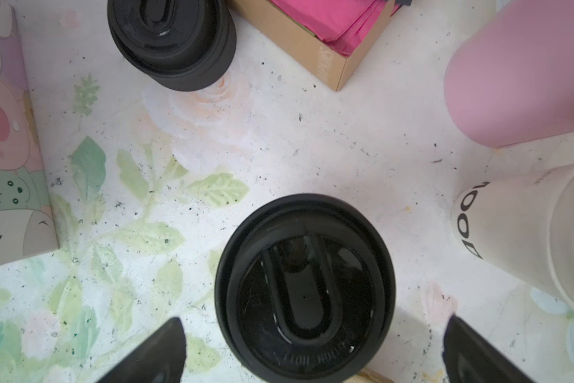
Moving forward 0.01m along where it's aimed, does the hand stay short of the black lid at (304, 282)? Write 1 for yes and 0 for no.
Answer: 1
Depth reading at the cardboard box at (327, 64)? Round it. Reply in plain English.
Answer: Approximately 0.21m.
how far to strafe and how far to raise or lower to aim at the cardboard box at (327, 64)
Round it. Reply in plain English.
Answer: The move is 0.01m to the right and 0.07m up.
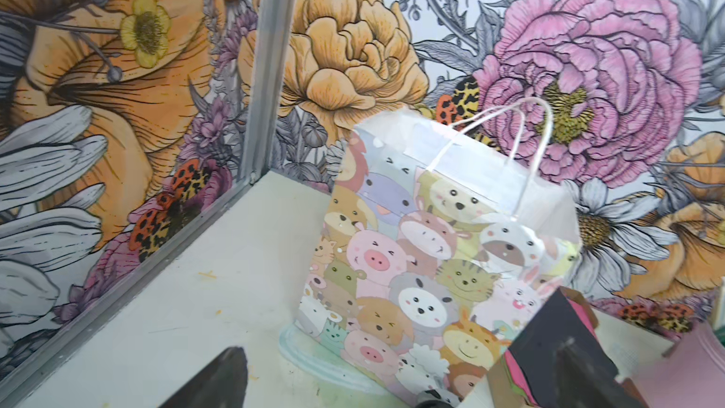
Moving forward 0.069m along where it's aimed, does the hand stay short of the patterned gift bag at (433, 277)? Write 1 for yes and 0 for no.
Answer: 1
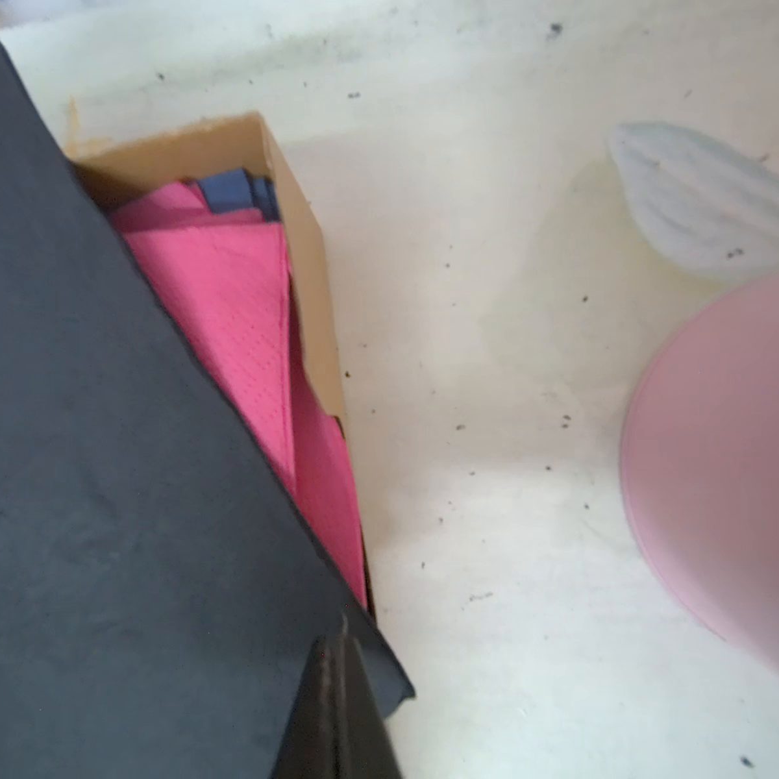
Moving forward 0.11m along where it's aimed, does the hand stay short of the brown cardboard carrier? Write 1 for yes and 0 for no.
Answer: 0
